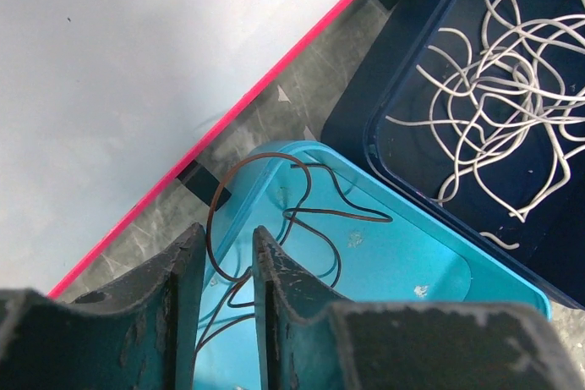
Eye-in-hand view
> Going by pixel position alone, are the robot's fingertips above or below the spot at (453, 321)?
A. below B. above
B.
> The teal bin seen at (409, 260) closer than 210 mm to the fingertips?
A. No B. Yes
B.
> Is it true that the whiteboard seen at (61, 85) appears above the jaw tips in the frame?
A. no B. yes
B.
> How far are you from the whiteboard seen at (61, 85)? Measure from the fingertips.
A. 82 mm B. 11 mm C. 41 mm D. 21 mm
A.
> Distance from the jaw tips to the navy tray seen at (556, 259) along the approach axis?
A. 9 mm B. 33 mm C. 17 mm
B.
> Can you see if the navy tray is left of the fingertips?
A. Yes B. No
B.
